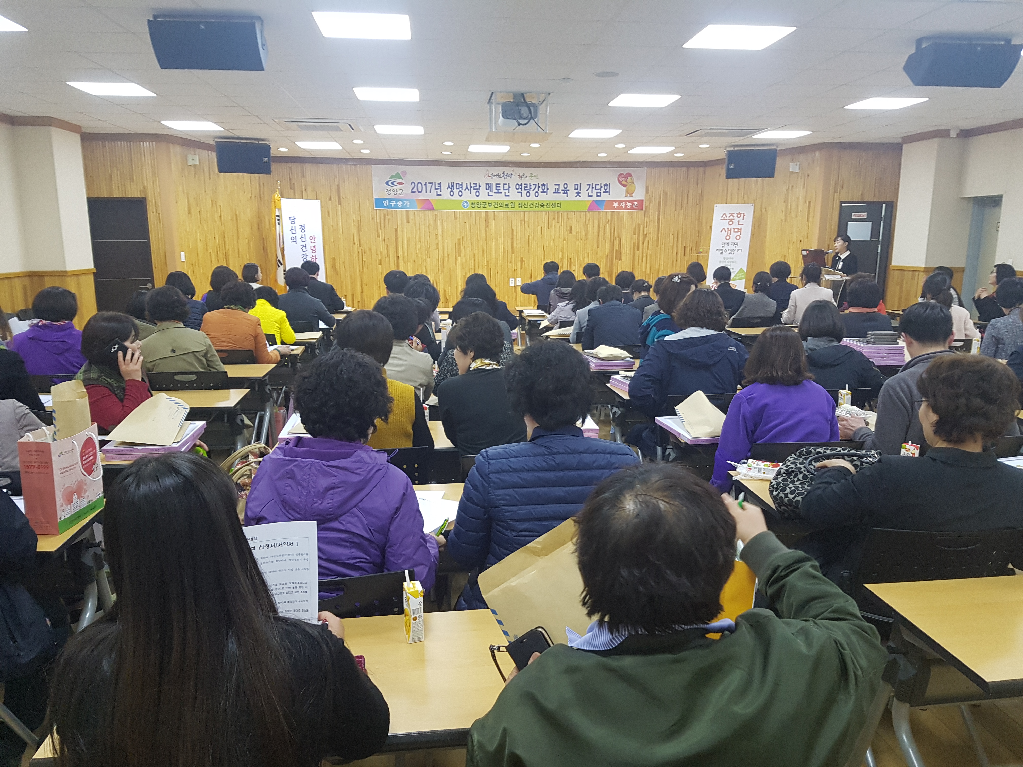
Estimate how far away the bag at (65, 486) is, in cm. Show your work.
Endpoints: (46, 426), (46, 534)
Physical span ≈ 33.2 cm
Span in pixels = 534 - 426 = 108 px
Focal length ≈ 770 px
Distance = focal length * physical span / span in pixels = 770 * 33.2 / 108 = 236.7 cm
